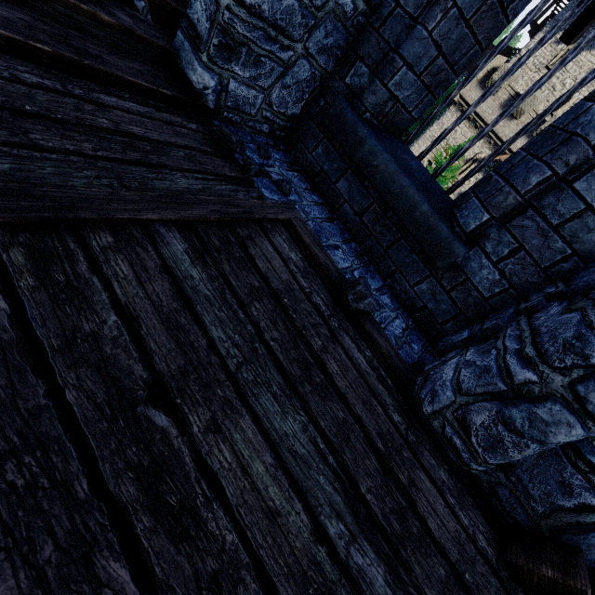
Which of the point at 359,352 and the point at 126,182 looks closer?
the point at 126,182

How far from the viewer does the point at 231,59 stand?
2307mm

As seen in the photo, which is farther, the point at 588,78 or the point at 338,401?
the point at 588,78

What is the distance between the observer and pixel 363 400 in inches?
70.2

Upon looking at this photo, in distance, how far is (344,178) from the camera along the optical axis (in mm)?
3148

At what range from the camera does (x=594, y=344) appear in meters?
1.35

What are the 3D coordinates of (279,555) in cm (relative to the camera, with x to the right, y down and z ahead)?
(-6, 90, 104)

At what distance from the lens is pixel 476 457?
1.74 m

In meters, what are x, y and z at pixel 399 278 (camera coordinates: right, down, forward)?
(1.04, -0.19, 3.04)

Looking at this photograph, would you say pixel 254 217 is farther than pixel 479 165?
No

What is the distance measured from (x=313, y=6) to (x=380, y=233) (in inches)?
75.4

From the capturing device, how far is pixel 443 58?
259 centimetres

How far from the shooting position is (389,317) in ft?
9.04

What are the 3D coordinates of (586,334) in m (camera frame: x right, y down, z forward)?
(1.35, 0.17, 1.39)

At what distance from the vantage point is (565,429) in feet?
4.82

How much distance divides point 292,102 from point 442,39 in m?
1.39

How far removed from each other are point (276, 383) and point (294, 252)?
1.08 metres

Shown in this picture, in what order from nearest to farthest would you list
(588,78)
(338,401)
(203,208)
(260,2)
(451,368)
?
(338,401)
(203,208)
(451,368)
(260,2)
(588,78)

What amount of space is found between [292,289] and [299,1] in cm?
218

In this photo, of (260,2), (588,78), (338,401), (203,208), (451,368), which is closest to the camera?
(338,401)

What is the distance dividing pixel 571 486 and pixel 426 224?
199 cm

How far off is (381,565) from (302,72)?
11.8ft

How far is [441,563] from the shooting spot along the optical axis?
4.82 feet
